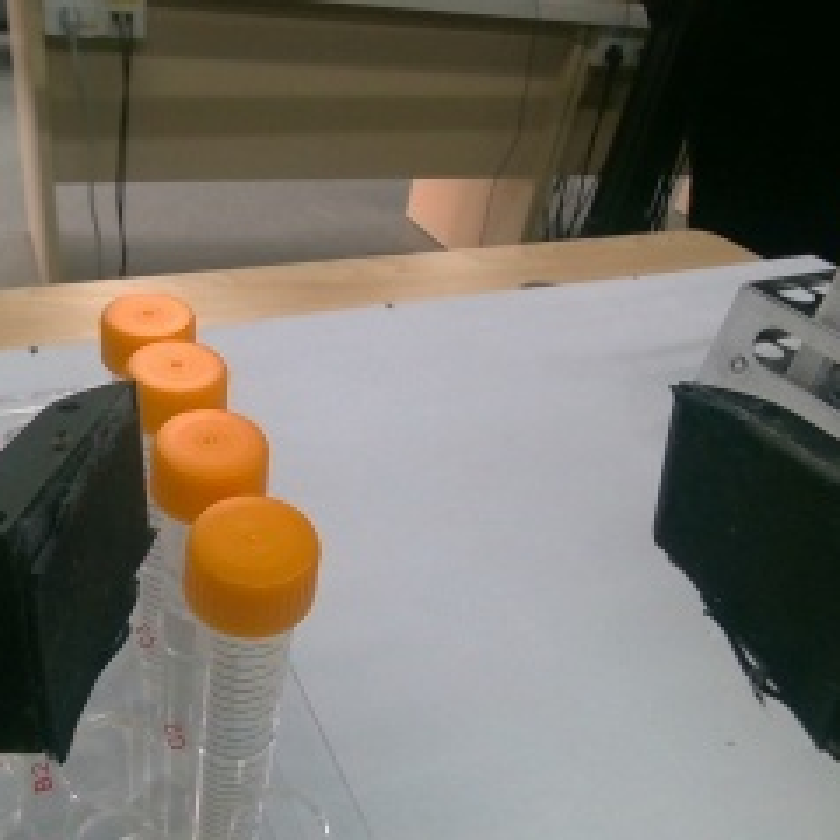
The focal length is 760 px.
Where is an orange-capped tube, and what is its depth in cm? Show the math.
Pixel: (148, 316)
Endpoints: (104, 346), (183, 302)
Size in pixels = √((183 − 104)² + (346 − 302)²) = 90 px
Real size ≈ 2.0 cm
Depth = focal length × real size ÷ size in pixels = 760 × 2.0 ÷ 90 = 16.9 cm
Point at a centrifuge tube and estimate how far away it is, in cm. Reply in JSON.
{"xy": [257, 540], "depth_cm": 11.7}
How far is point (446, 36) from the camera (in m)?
1.541
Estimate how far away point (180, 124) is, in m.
1.469
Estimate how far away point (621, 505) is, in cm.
32.8
